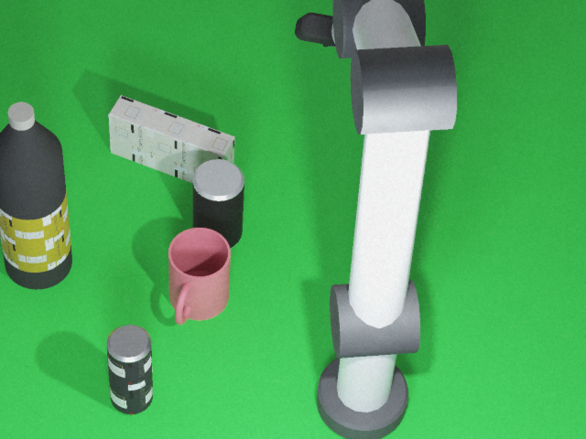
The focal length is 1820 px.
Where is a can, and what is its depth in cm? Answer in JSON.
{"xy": [130, 369], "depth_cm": 215.9}
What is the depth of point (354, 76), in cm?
182.1
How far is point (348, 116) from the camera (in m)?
2.544
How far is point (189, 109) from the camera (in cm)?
253.9
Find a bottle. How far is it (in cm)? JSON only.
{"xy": [33, 202], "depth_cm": 219.9}
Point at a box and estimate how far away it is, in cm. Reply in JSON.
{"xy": [165, 139], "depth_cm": 241.0}
